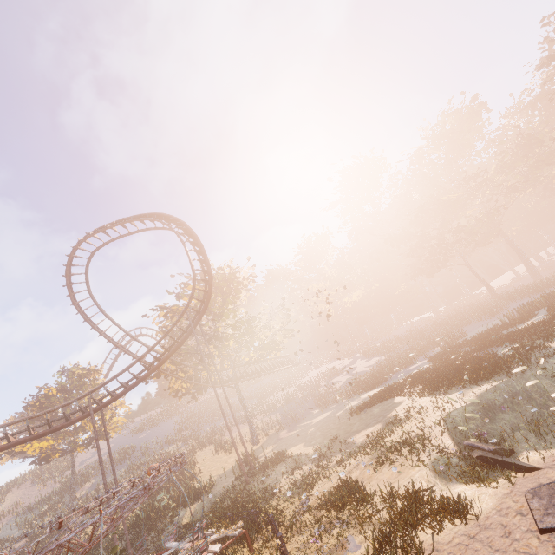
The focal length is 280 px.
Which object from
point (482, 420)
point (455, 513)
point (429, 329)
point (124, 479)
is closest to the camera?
point (455, 513)

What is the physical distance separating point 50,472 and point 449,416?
225 feet

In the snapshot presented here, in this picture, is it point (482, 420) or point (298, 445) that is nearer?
point (482, 420)

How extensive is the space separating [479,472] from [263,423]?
28490 mm

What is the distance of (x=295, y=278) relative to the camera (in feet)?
218

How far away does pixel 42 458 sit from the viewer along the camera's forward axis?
28.9 m

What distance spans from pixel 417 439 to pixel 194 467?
25.6m

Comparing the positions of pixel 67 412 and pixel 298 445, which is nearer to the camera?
pixel 298 445

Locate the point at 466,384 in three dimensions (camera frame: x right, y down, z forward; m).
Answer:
(9.41, 5.35, 13.85)

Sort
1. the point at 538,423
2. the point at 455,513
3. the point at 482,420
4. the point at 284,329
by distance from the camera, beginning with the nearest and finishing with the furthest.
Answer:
the point at 455,513
the point at 538,423
the point at 482,420
the point at 284,329

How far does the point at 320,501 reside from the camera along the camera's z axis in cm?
1094

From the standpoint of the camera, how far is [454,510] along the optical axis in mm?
7070

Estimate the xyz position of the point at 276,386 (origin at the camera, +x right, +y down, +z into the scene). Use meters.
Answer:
(-0.25, 20.53, 52.34)

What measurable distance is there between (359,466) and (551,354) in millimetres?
9283

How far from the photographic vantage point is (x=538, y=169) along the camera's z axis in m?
44.5

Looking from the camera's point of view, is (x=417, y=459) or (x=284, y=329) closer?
(x=417, y=459)

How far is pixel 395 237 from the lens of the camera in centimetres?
5378

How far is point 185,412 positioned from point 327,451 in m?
56.4

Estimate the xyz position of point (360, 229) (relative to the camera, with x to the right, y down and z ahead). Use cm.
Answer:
(1744, -1014, 5844)

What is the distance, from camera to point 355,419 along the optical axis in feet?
64.3

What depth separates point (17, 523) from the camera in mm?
31938

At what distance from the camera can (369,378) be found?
1328 inches

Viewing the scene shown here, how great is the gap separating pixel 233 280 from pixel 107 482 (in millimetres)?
29435
